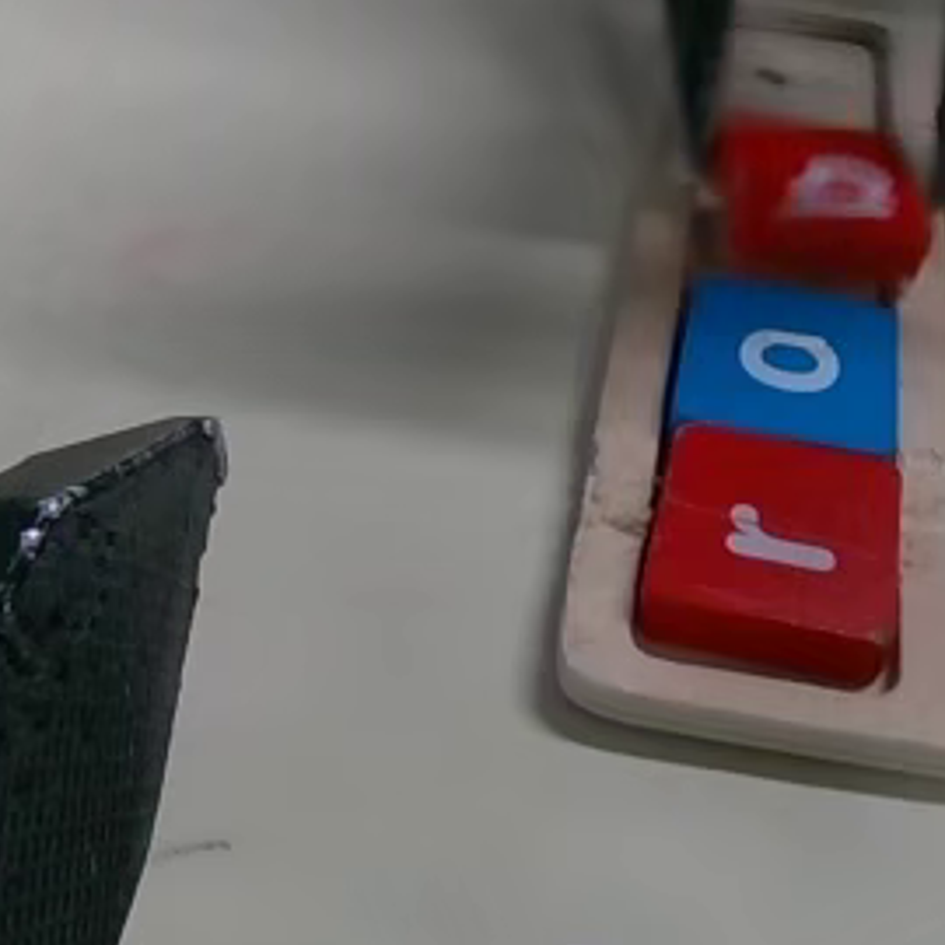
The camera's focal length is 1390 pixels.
camera-to-red block at (771, 554) distance (millimetres): 173
the red block at (771, 554) real width (millimetres): 31
the blue block at (782, 362) width, estimated (millimetres): 31
